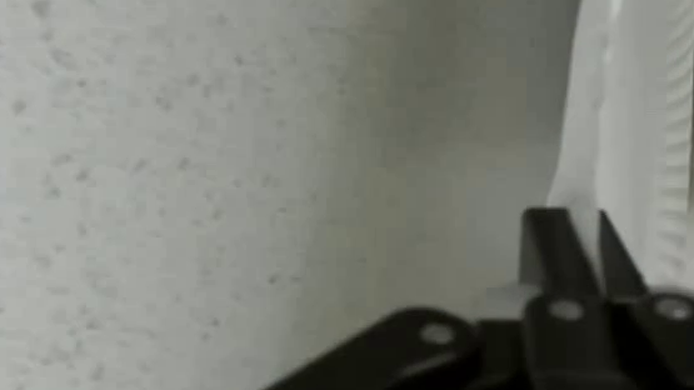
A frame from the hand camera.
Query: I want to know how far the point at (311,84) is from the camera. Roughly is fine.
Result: 12 in.
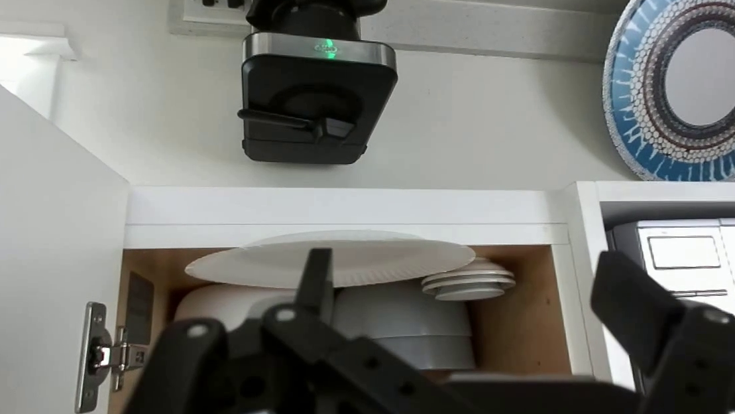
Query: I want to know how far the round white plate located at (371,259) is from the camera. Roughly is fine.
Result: 16 in.
